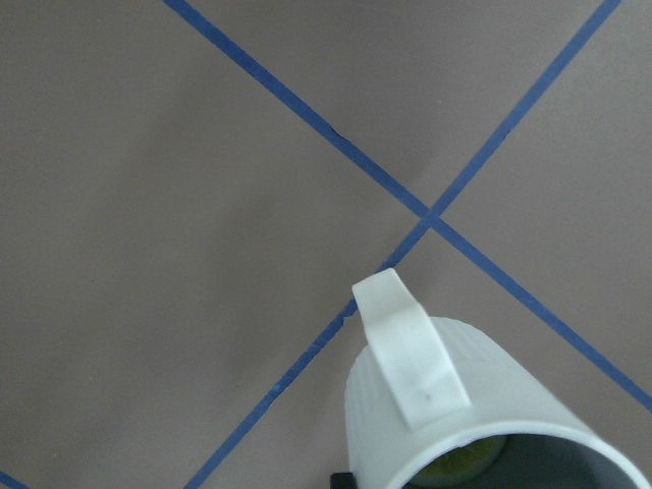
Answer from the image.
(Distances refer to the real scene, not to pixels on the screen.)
distance from the spot at (386, 131) to the spot at (302, 108)?
roughly 0.063 metres
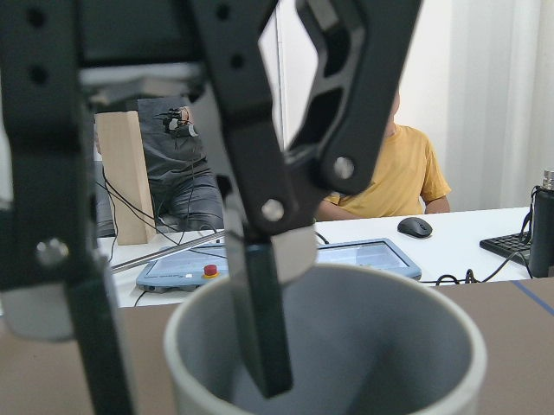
distance from the spot at (529, 100) to the spot at (140, 297)?
roughly 2.220 metres
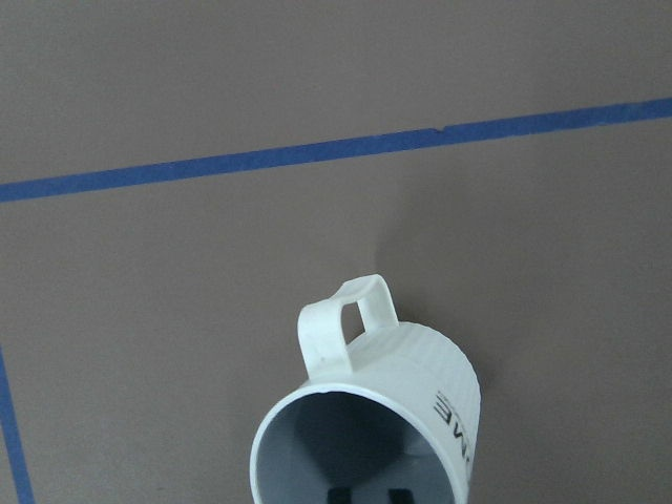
distance from the spot at (284, 293) to the spot at (366, 130)?
roughly 0.099 metres
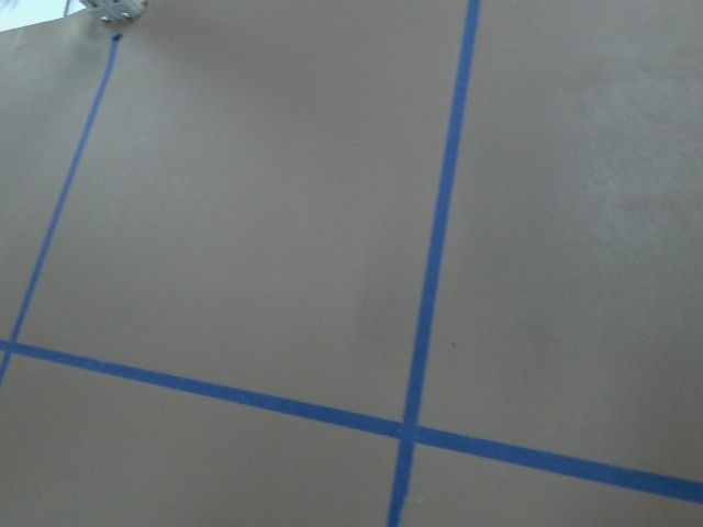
distance from the spot at (375, 394) to the spot at (225, 321)?
roughly 0.135 metres
